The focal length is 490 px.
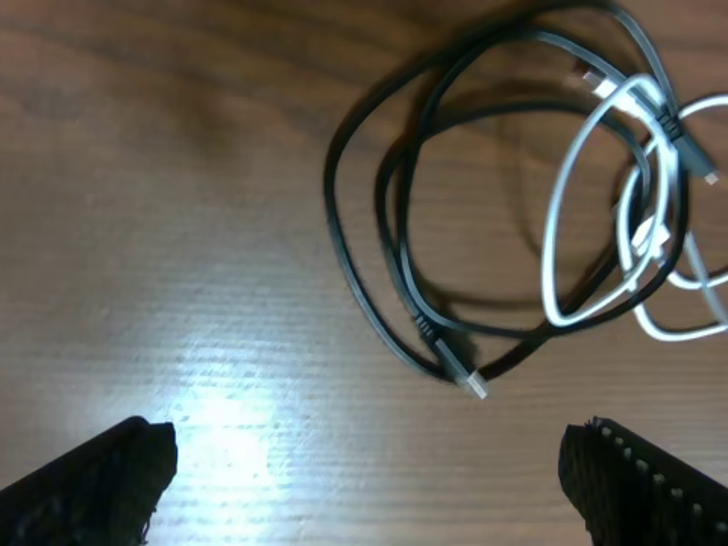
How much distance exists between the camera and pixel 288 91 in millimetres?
164

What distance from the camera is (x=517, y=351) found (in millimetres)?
210

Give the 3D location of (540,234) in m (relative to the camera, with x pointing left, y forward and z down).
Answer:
(-0.071, 0.198, -0.016)

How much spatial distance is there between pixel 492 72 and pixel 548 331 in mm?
105

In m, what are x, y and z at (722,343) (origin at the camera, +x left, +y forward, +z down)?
(-0.174, 0.234, 0.034)

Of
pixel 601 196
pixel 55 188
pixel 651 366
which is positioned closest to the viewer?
pixel 55 188

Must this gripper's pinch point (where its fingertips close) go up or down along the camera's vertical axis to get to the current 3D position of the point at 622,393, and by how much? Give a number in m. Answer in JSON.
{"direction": "down", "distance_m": 0.023}

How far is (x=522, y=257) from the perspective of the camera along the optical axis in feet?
0.652

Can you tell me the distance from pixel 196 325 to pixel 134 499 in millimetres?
93

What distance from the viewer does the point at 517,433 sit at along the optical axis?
0.728 ft

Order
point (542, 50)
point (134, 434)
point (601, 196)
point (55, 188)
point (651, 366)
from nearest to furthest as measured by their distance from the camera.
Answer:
point (134, 434) → point (55, 188) → point (542, 50) → point (601, 196) → point (651, 366)

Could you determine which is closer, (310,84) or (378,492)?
(310,84)

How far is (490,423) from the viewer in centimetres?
21.7

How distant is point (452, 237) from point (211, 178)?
0.297 ft

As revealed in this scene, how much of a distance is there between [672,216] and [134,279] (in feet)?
0.699

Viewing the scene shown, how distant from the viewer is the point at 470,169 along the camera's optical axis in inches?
7.26

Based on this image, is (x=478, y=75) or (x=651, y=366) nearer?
(x=478, y=75)

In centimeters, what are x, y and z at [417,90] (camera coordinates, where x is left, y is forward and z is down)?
(-1.9, 17.3, -6.4)

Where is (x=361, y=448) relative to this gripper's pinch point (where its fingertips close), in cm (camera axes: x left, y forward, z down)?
(0.1, 11.2, 4.0)

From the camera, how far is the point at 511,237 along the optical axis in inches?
7.69

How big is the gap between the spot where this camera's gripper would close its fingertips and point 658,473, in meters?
0.049

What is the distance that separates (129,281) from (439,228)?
0.112 m

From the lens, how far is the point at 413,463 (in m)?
0.214

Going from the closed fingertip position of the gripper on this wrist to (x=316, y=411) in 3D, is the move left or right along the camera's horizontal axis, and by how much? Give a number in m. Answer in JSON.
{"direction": "left", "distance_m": 0.020}

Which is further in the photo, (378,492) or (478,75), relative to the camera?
(378,492)

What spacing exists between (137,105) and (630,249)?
0.190m

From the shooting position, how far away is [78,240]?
0.163m
